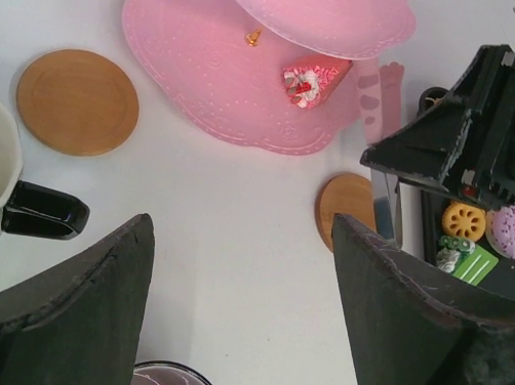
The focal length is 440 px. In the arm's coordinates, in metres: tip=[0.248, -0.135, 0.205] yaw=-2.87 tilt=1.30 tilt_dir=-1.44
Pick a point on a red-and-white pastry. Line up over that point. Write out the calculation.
Red-and-white pastry: pixel (311, 83)
Where the gripper would land: (122, 292)
Offset right in the image ≈ 0.149 m
Offset up in the image ≈ 0.197 m
Image right, in the arm's axes = (cos(yaw), sin(yaw)) = (cos(-2.87), sin(-2.87)) = (-0.963, -0.268)
Image up, in the arm's axes = (-sin(yaw), cos(yaw)) = (0.268, -0.963)
Move = offset right × image right + offset up × image up = 0.149 × (-0.963, -0.268) + 0.197 × (0.268, -0.963) = (-0.091, -0.230) m
Target = tip + move = (0.248, -0.135) + (-0.091, -0.230) = (0.157, -0.365) m
Length of the move = √((-0.091)² + (-0.230)²) = 0.247 m
Already lined up (within 0.02 m)? 0.247 ≥ 0.02, so no
